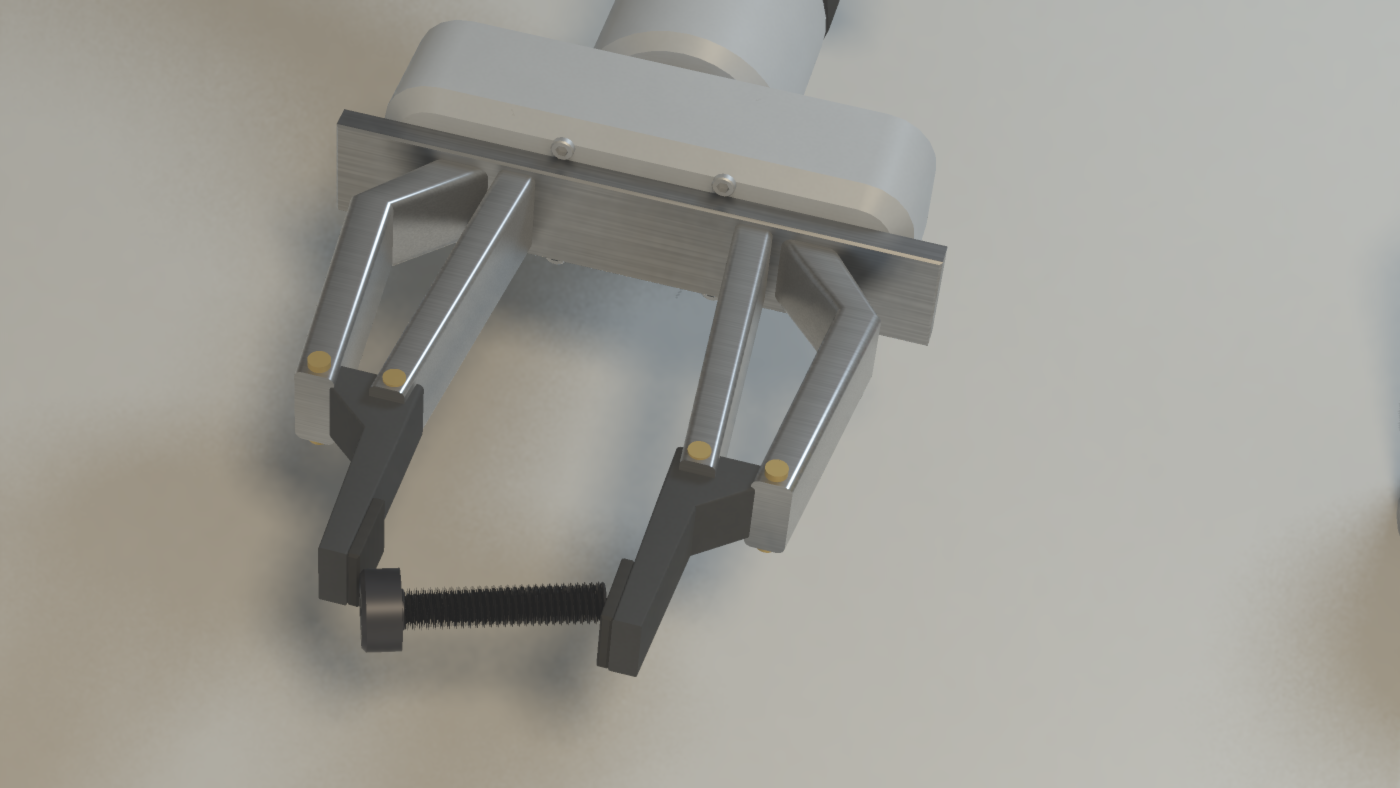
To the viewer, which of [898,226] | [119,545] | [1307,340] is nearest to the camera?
[898,226]

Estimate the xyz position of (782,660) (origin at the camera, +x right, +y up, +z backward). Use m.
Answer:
(0.018, -0.058, -0.697)

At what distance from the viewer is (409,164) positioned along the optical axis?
0.66m

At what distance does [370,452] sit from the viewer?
59.8 centimetres

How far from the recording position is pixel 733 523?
604 millimetres

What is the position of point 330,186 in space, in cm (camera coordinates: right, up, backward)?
(-9.1, 5.1, -79.1)

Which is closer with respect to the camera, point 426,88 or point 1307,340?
point 426,88

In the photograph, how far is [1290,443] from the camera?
77.3 centimetres

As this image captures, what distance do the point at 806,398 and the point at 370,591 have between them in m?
0.10

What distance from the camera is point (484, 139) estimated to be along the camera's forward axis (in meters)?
0.66

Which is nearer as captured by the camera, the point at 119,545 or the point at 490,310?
the point at 490,310

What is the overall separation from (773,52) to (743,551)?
0.12 m

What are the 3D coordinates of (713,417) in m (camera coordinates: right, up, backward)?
(0.003, -0.004, -0.608)

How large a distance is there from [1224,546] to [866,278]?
0.14 meters

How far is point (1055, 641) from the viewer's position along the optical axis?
0.71m

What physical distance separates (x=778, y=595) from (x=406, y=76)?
14.4 centimetres

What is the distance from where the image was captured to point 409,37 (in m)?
0.84

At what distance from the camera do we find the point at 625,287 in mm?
779

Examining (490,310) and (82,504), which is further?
(82,504)

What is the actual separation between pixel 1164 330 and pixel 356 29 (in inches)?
8.85

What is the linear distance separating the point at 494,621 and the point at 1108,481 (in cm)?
21.8

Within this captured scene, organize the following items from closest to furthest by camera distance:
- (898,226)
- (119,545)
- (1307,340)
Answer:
1. (898,226)
2. (119,545)
3. (1307,340)

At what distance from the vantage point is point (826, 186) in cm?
64.6
